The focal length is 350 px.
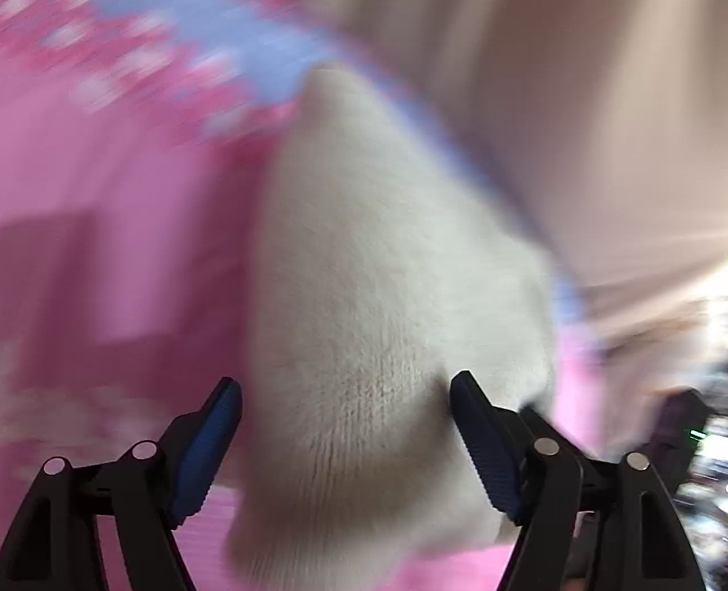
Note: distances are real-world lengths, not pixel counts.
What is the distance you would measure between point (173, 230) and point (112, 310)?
6.1 centimetres

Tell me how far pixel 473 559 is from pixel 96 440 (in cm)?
39.8

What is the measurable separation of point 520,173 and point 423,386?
586 mm

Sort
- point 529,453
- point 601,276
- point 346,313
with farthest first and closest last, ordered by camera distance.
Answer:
point 601,276
point 346,313
point 529,453

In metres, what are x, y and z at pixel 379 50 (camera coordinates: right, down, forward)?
(0.032, -0.393, 0.458)

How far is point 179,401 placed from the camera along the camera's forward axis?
15.9cm

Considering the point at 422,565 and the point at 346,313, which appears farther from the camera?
the point at 422,565

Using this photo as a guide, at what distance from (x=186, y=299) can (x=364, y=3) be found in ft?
1.602

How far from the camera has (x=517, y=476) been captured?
6.6 centimetres

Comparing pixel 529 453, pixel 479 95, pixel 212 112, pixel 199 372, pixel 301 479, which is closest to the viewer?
pixel 529 453

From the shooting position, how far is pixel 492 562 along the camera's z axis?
33.0 centimetres

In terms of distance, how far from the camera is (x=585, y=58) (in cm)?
31.7

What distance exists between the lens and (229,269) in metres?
0.202

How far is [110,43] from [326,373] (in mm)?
287

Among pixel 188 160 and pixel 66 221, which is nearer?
pixel 66 221

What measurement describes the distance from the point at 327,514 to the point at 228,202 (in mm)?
194

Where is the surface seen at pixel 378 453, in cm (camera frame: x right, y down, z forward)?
(0.5, 5.3, 10.7)

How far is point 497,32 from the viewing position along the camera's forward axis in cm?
35.8

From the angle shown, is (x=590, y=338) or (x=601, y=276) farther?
(x=590, y=338)

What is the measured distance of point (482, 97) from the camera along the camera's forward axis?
474 millimetres

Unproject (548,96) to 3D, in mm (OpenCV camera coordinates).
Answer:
(285, -296, 405)

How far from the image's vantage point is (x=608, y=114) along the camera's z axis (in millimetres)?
368

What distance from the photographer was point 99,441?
12.3 centimetres
